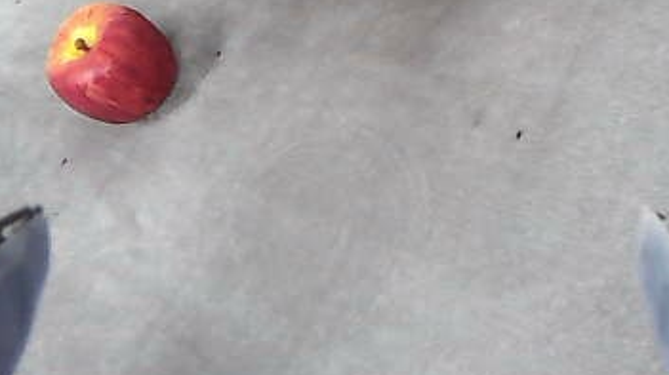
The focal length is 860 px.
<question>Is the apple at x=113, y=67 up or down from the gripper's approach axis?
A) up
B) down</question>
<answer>B</answer>
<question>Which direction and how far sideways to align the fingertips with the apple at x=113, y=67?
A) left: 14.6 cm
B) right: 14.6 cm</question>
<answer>A</answer>
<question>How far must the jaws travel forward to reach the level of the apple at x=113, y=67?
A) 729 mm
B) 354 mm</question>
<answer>B</answer>
